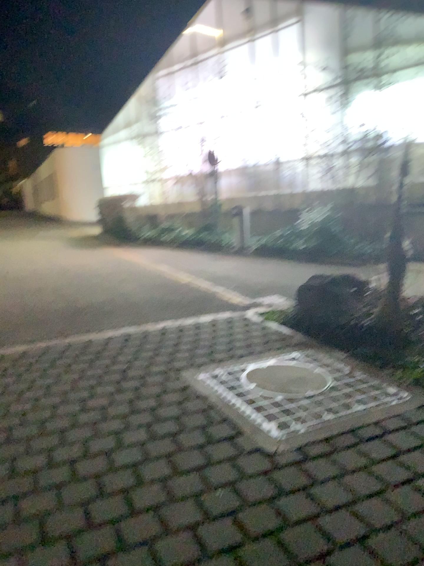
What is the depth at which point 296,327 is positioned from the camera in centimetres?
482

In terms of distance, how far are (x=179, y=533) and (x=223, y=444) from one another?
0.74 meters

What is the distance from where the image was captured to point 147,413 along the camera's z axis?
3.16 meters

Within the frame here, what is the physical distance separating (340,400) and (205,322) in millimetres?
1920

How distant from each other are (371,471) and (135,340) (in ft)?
8.85

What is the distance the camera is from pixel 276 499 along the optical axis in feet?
7.37

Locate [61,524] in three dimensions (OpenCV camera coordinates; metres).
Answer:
(-0.68, 1.13, 2.15)

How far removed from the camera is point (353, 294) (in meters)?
4.79

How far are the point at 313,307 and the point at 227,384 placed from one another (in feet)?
5.70

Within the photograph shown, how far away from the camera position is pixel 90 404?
3324 mm

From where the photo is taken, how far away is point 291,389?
346 cm

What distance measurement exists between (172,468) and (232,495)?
1.27ft

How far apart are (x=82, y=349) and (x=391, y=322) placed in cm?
292

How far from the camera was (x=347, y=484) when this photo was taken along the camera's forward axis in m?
2.37

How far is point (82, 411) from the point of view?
10.6ft

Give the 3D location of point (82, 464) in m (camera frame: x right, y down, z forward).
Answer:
(-0.71, 1.03, 2.58)

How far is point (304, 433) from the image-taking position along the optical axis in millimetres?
2857

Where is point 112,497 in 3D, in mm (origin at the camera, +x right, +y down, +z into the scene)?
(-479, 1073, 2291)
